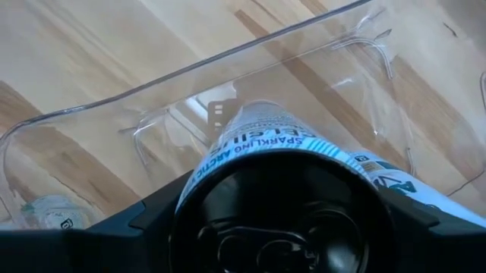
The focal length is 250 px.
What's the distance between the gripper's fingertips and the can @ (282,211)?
I estimate 4.7cm.
